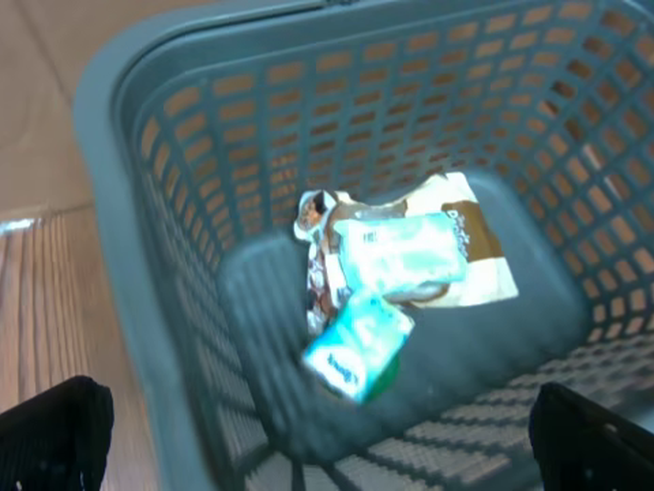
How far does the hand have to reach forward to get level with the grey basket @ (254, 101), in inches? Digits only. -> 10.0
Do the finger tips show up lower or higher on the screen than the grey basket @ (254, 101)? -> lower
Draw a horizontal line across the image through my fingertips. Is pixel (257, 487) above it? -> no
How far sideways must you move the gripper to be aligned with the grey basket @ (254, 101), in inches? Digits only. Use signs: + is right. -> -1.8
